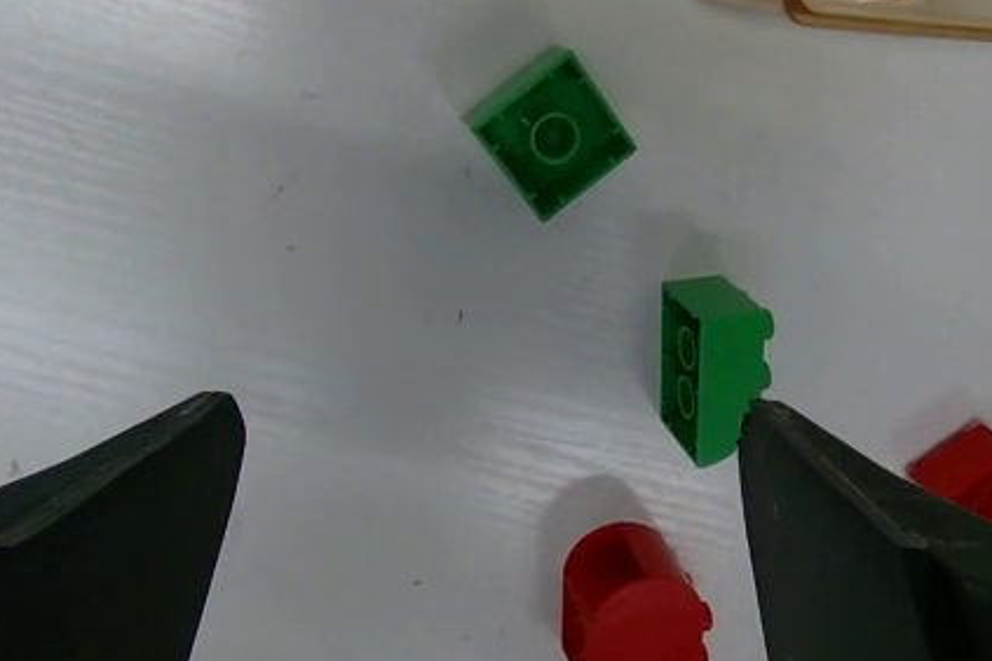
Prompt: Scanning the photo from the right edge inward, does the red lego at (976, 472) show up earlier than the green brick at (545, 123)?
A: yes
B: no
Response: A

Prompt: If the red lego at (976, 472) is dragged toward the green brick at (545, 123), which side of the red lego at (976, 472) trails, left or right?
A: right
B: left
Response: A

